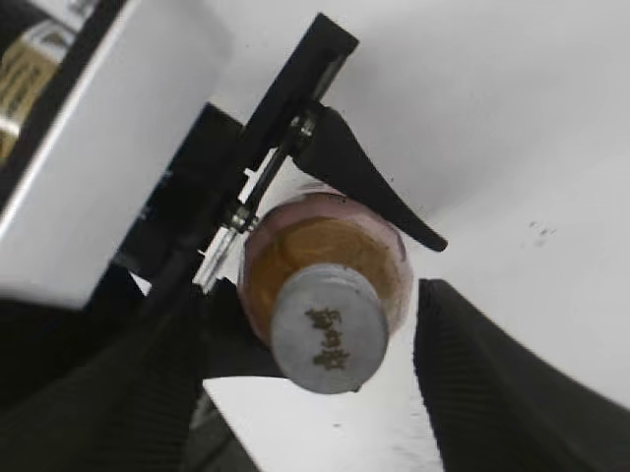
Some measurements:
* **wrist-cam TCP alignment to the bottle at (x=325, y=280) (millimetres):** right 3 / up 9
